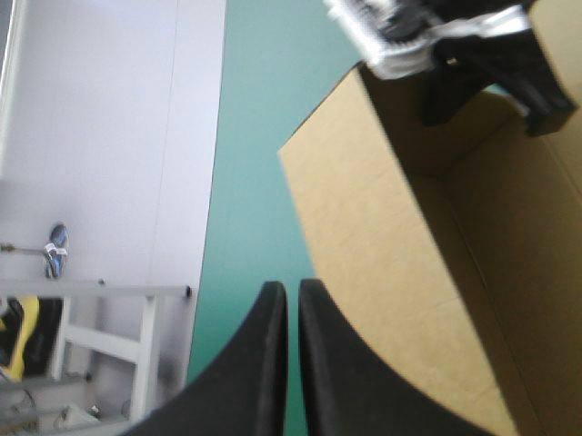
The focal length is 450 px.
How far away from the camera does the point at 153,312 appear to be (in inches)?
60.15

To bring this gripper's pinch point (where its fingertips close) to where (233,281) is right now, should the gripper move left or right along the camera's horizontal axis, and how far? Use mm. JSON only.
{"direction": "left", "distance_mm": 75}

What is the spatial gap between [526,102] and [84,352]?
85.09 inches

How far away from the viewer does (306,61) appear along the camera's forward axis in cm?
58.4

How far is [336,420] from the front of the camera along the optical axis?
0.199ft

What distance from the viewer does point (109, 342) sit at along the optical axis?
174.0 centimetres

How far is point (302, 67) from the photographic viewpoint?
1.927ft

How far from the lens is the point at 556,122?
0.791 feet

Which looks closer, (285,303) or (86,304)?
(285,303)

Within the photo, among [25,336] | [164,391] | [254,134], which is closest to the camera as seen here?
[254,134]

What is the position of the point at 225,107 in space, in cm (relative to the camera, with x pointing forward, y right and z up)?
(69.2, -9.4, 13.6)

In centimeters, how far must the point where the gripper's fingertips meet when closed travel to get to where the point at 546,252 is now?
29.7

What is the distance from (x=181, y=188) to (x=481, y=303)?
147.3 cm

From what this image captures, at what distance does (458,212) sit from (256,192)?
0.932ft

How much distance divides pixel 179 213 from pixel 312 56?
1.231 m

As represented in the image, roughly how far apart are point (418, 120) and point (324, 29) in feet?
0.916

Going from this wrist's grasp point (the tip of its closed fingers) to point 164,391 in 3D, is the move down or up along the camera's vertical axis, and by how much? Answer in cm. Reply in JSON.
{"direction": "down", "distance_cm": 64.5}

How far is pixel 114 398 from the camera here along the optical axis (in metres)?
1.759

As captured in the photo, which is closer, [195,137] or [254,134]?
[254,134]

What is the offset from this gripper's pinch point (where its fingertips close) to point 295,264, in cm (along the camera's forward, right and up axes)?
(42.4, 0.8, -5.3)

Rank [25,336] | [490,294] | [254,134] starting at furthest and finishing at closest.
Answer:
[25,336] > [254,134] > [490,294]

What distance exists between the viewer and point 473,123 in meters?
0.366

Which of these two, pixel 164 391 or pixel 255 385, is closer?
pixel 255 385

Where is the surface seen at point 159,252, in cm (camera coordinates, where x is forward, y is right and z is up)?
(174.6, -49.4, -22.0)

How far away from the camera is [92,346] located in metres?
1.832

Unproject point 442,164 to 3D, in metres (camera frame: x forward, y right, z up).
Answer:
(0.411, 0.141, 0.028)

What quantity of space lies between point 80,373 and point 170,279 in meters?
0.737
